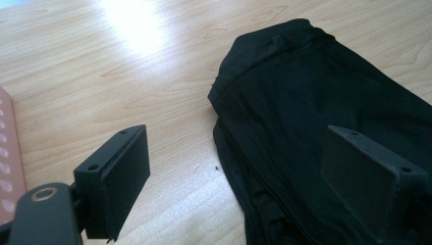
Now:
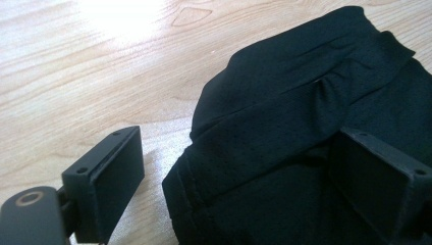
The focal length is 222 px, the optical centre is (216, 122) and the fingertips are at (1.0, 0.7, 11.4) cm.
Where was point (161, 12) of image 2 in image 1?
[198, 32]
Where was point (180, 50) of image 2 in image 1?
[210, 49]
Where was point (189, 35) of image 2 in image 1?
[214, 41]
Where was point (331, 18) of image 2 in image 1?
[288, 23]
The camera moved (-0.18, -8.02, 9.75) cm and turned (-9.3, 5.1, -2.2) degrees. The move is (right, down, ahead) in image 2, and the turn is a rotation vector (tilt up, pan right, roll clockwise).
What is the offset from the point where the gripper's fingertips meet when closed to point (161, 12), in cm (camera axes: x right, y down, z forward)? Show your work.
In image 1: (198, 32)
Lens distortion: small
Without the rotation = (198, 32) rotated by (9.3, -5.1, 2.2) degrees = (180, -16)
Disparity in y = -16 - 12 = -28 px
Pixels from centre = -16 - 122 = -138 px
Depth = (focal length * move down - pixels from centre * move ahead) / disparity = (222 * (-8.02) - (-138) * 9.75) / (-28) = (-1780.44 - (-1345.5)) / (-28) = -434.94 / (-28) = 15.5 cm
Right of the camera = (x - centre x) * depth / focal length = (161 - 216) * 15.5 / 222 = -3.8 cm
Down from the camera = (y - centre y) * depth / focal length = (12 - 122) * 15.5 / 222 = -7.7 cm
From the fingertips = (right, down, depth) - fingertips = (-3.8, -7.7, 15.5) - (1.0, 0.7, 11.4) = (-4.8, -8.4, 4.1) cm
Between the fingers? no
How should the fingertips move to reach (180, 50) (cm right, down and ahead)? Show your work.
In image 1: (210, 49)
Lens distortion: small
Without the rotation = (210, 49) rotated by (9.3, -5.1, 2.2) degrees = (193, 5)
Disparity in y = 5 - 50 = -45 px
Pixels from centre = 5 - 122 = -117 px
Depth = (focal length * move down - pixels from centre * move ahead) / disparity = (222 * (-8.02) - (-117) * 9.75) / (-45) = (-1780.44 - (-1140.75)) / (-45) = -639.69 / (-45) = 14.2 cm
Right of the camera = (x - centre x) * depth / focal length = (180 - 216) * 14.2 / 222 = -2.3 cm
Down from the camera = (y - centre y) * depth / focal length = (50 - 122) * 14.2 / 222 = -4.6 cm
From the fingertips = (right, down, depth) - fingertips = (-2.3, -4.6, 14.2) - (1.0, 0.7, 11.4) = (-3.3, -5.3, 2.8) cm
Between the fingers? no
